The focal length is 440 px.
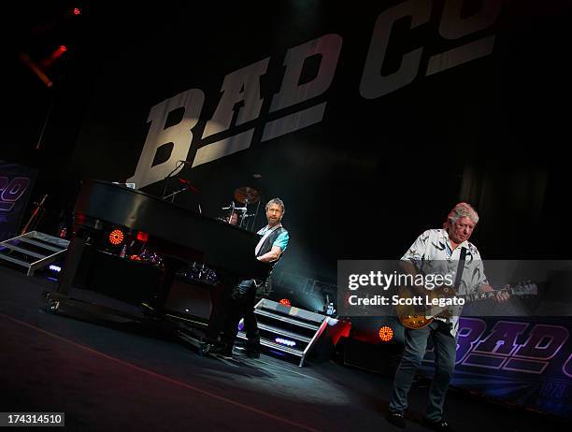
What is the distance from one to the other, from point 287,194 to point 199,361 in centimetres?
478

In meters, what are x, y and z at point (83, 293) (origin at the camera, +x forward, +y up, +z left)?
(5.93, -1.04, 2.73)

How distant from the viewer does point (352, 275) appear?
6.89 meters

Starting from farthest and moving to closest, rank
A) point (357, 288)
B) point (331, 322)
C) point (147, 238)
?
point (357, 288) > point (331, 322) > point (147, 238)

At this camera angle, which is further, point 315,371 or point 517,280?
point 517,280

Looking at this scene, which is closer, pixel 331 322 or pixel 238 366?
pixel 238 366

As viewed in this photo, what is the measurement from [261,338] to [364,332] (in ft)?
4.77

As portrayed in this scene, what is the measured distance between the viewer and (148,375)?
2441mm

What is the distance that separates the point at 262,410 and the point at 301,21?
7.96m

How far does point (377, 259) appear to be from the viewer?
6.73 metres

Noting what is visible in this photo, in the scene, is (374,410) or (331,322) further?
(331,322)

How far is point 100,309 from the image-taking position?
4016 mm

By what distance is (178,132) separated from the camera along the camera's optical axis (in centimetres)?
900

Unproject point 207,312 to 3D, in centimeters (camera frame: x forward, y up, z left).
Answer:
(571, -126, 101)

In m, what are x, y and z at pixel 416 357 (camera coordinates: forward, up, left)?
(2.86, -0.92, -0.85)

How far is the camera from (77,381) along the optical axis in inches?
77.9

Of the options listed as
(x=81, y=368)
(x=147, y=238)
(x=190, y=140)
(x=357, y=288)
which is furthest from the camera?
(x=190, y=140)

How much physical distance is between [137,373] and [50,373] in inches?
21.2

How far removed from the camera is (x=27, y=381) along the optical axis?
178 cm

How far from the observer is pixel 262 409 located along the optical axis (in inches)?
95.4

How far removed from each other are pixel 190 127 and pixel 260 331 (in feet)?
17.0

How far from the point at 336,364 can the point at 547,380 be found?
237 centimetres

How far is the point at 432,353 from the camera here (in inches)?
217
